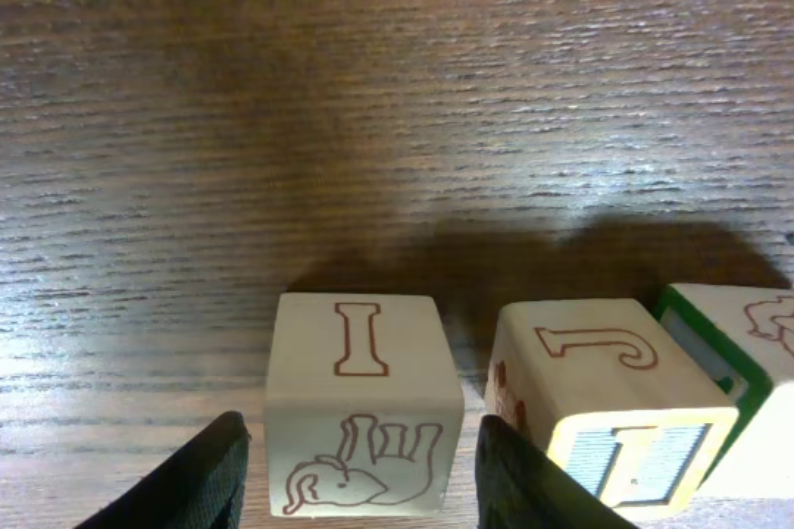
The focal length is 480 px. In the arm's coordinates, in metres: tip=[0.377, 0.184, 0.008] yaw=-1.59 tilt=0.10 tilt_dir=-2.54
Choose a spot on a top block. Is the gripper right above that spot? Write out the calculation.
Top block: at (365, 398)
Spot straight below the gripper: (358, 438)
Offset right in the picture ~ 0.001 m
Offset up in the picture ~ 0.023 m
Picture right, in the arm's axes = (cos(yaw), sin(yaw)) = (cos(-1.59), sin(-1.59)) = (-0.019, -1.000)
Picture up, in the arm's axes = (-sin(yaw), cos(yaw)) = (1.000, -0.019)
Move = offset right * picture right + offset up * picture up = 0.001 * (-0.019, -1.000) + 0.023 * (1.000, -0.019) = (0.023, -0.001) m
Goal = tip + move = (0.377, 0.184) + (0.023, -0.001) = (0.400, 0.183) m
Length of the move = sqrt(0.023**2 + (-0.001)**2) = 0.023 m
Lined up (within 0.02 m)? 0.023 >= 0.02, so no
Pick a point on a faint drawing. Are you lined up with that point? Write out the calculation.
Faint drawing: at (378, 475)
Spot straight below the gripper: (358, 438)
Offset right in the picture ~ 0.003 m
Offset up in the picture ~ 0.008 m (measured parallel to the ground, though from here the point appears below the landing spot)
Picture right, in the arm's axes = (cos(yaw), sin(yaw)) = (cos(-1.59), sin(-1.59)) = (-0.019, -1.000)
Picture up, in the arm's axes = (-sin(yaw), cos(yaw)) = (1.000, -0.019)
Move = offset right * picture right + offset up * picture up = 0.003 * (-0.019, -1.000) + 0.008 * (1.000, -0.019) = (0.008, -0.003) m
Goal = tip + move = (0.377, 0.184) + (0.008, -0.003) = (0.385, 0.181) m
Length of the move = sqrt(0.008**2 + (-0.003)**2) = 0.009 m
Lined up (within 0.02 m)? 0.009 < 0.02, so yes
